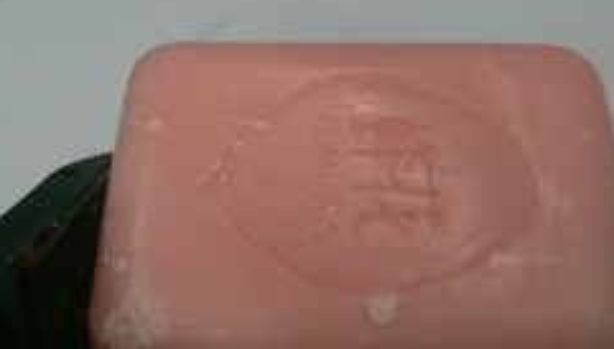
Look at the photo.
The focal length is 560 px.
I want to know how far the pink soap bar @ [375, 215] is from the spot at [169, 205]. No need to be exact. 0.03 metres.
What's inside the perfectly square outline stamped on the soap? The outline isn't square, it's a rounded oval-like shape, with stamped characters inside it.
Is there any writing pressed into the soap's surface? Yes, there is.
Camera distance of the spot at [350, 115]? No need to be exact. 0.08 metres.
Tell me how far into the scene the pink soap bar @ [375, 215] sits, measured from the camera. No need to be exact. 0.08 metres.
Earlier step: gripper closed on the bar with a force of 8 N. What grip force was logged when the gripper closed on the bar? The logged grip force was 8 N.
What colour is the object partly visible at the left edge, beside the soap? Dark green, almost black
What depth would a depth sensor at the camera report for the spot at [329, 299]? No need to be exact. 0.07 metres.
